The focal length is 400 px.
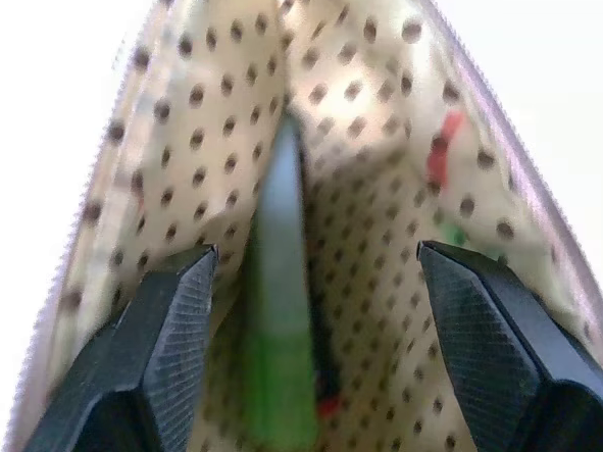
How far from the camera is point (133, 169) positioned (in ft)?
0.248

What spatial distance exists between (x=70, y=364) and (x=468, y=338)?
7.0 cm

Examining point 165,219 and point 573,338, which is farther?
point 165,219

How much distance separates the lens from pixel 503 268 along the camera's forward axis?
77mm

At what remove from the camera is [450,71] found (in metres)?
0.079

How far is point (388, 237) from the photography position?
13.7 cm

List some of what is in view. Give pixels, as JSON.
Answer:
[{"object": "markers", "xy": [279, 316]}]

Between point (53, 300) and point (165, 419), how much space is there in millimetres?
27

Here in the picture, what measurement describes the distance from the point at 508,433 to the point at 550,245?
3.3cm

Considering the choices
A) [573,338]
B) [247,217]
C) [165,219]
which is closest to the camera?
[573,338]

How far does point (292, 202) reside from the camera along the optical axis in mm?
134

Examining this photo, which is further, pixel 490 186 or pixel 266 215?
pixel 266 215

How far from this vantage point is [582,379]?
0.057 m

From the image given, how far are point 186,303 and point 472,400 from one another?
5.7 centimetres

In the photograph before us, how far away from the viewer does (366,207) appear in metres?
0.140

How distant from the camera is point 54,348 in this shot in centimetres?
6.4

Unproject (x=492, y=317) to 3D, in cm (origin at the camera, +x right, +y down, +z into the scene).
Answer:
(3.2, 1.6, 6.8)

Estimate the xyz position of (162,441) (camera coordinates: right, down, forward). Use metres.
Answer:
(-0.021, 0.033, 0.061)
